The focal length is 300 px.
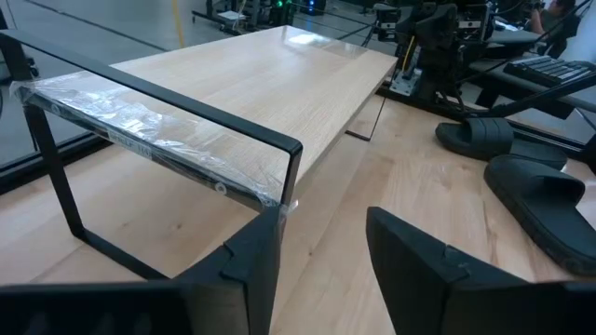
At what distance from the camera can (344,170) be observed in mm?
432

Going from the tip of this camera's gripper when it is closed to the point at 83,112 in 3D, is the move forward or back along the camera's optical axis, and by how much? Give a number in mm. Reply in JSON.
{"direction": "forward", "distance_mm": 60}

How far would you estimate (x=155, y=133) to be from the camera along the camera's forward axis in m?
0.168

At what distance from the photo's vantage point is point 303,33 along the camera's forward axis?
0.459 m

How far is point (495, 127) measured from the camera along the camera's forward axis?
53.1 centimetres

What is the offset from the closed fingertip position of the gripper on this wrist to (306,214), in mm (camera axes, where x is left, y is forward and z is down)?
(3, 240, 32)

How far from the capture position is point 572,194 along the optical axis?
0.427 m

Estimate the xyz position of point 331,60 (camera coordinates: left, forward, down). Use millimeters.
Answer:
(-39, 375, -137)

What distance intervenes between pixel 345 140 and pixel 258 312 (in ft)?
1.475

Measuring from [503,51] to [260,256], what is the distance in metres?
1.178

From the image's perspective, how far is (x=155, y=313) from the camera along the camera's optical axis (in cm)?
3.5

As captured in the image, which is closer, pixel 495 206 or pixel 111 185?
pixel 111 185

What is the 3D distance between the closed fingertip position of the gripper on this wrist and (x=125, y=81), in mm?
132

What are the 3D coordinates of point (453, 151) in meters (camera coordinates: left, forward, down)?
(-0.275, 0.540, -0.035)

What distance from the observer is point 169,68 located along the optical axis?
0.889 ft

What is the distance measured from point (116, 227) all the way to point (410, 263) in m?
0.293

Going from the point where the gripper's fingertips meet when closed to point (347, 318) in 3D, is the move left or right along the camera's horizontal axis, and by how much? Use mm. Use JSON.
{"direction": "right", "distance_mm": 30}

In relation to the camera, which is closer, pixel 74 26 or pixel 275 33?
pixel 275 33

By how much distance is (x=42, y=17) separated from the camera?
286.9 cm

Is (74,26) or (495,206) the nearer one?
(495,206)

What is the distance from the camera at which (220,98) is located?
0.243 metres

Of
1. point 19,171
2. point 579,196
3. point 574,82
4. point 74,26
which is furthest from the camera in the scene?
point 74,26

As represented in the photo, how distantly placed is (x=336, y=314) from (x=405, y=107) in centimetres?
53.3

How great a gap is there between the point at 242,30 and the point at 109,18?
4.577 ft

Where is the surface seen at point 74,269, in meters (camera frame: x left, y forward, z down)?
(0.186, 0.246, 0.082)

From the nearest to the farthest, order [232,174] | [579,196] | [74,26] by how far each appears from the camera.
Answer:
[232,174] < [579,196] < [74,26]

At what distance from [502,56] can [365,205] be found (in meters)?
0.917
